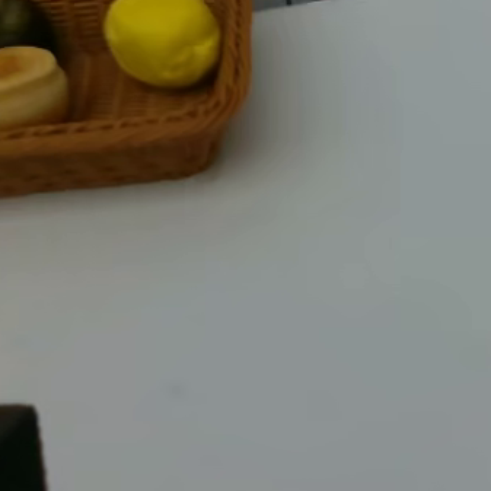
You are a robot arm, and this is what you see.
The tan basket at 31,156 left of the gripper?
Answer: Yes
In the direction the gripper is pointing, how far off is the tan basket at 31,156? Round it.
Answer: 39 cm
